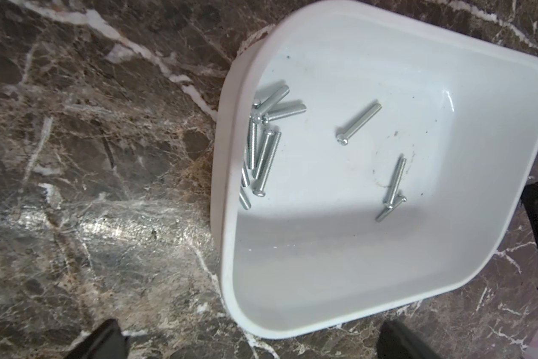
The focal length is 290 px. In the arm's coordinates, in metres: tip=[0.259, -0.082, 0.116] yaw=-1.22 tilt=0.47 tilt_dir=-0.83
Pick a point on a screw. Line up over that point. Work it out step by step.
Screw: pixel (342, 137)
Going straight down, the gripper lands at: (183, 211)
Error right in the picture ≈ 0.121 m
Error up in the picture ≈ 0.038 m
Picture right, in the arm's axes = (cos(yaw), sin(yaw)) = (cos(-1.22), sin(-1.22)) = (0.344, -0.939)
Picture up, in the arm's axes = (-sin(yaw), cos(yaw)) = (0.939, 0.344)
Move = error right · picture right + error up · picture up = 0.121 · (0.344, -0.939) + 0.038 · (0.939, 0.344) = (0.077, -0.101) m
Goal = tip + move = (0.259, -0.082) + (0.077, -0.101) = (0.336, -0.183) m
Length of the move = √(0.077² + (-0.101)²) = 0.127 m
Lined up already (within 0.02 m)? 0.127 ≥ 0.02, so no
